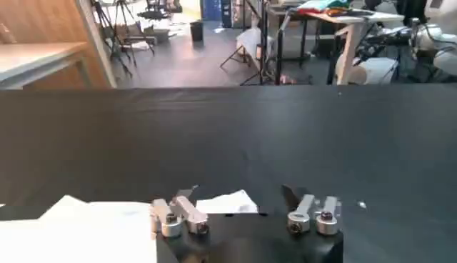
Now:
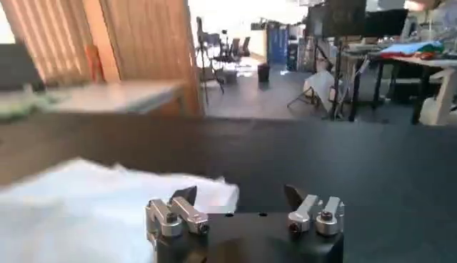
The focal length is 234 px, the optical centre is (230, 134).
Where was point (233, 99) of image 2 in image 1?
[166, 62]
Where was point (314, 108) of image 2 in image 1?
[247, 67]
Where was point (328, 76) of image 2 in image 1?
[257, 33]
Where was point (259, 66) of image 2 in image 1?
[191, 24]
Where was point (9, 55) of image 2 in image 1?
out of view
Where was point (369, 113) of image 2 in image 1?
[297, 69]
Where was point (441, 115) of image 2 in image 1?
[346, 69]
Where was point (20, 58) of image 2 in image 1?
out of view
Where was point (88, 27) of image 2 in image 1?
out of view
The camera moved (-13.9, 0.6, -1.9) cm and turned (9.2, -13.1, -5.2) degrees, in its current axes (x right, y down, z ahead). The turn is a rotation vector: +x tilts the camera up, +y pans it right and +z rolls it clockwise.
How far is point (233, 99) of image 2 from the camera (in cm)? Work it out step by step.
Match in image 1: (166, 62)
Lens distortion: small
Corrected for the turn = (166, 62) rotated by (-9.2, 13.1, 5.2) degrees = (227, 100)
Disparity in x = 227 - 233 = -6 px, too small to triangulate
Depth ≈ 405.7 cm
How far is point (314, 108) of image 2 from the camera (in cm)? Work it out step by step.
Match in image 1: (247, 67)
Lens distortion: small
Corrected for the turn = (247, 67) rotated by (-9.2, 13.1, 5.2) degrees = (306, 108)
Disparity in x = 306 - 314 = -8 px, too small to triangulate
Depth ≈ 324.5 cm
